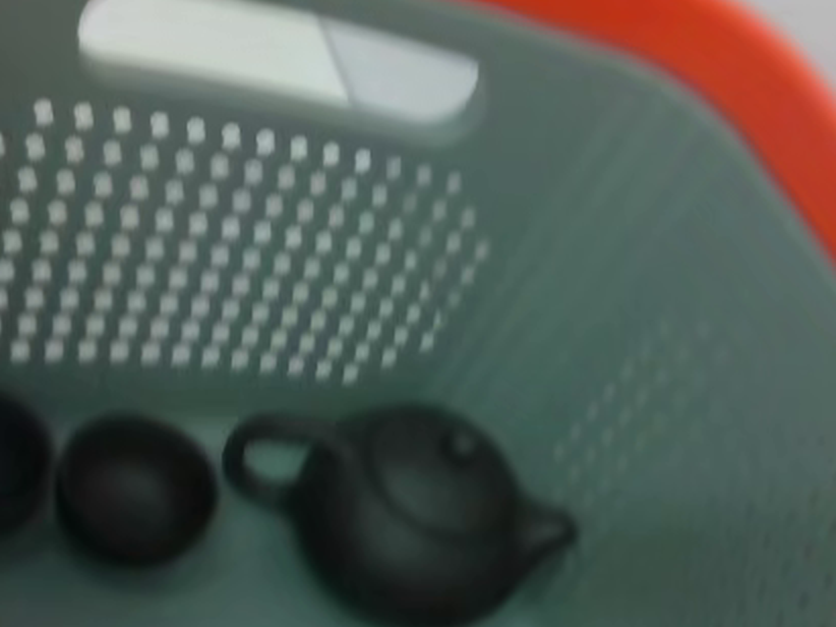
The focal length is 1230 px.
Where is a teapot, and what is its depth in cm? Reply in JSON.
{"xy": [411, 516], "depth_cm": 37.9}
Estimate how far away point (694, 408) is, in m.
0.37
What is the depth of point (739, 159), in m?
0.34
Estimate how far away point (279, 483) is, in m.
0.41
